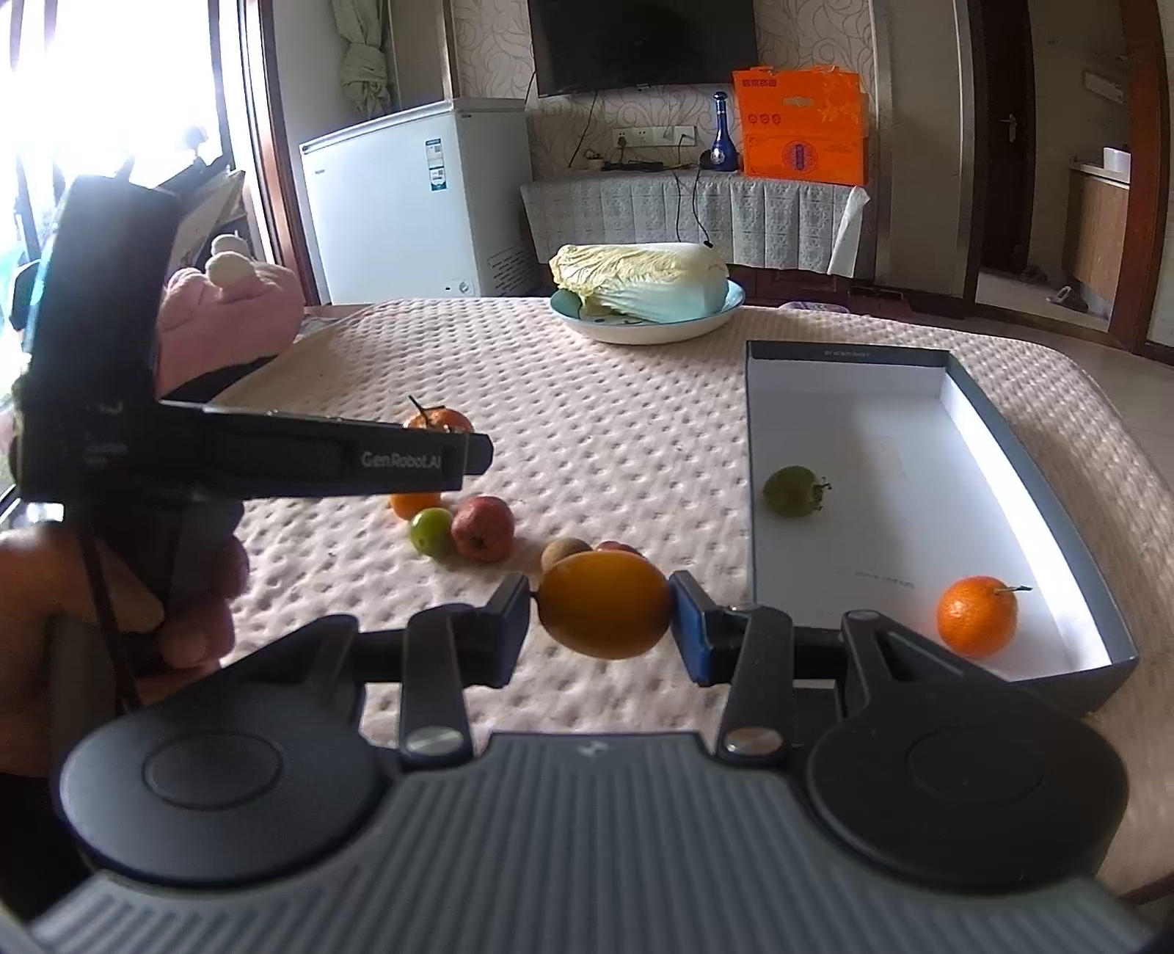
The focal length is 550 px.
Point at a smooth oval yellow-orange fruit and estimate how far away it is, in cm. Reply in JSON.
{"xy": [605, 604], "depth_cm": 12.2}
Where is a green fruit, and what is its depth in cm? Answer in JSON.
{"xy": [792, 492], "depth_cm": 27.6}
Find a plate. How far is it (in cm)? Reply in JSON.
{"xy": [617, 329], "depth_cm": 49.3}
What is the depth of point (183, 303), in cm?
50.6
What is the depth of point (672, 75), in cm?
175.7
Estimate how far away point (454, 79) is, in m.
2.077
